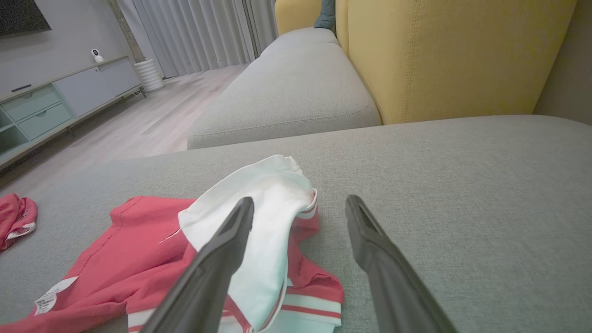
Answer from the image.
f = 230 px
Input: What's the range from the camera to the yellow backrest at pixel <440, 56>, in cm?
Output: 42.6 cm.
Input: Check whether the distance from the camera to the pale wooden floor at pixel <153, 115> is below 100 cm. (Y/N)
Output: N.
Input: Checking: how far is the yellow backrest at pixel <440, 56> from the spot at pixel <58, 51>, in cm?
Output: 330.9 cm.
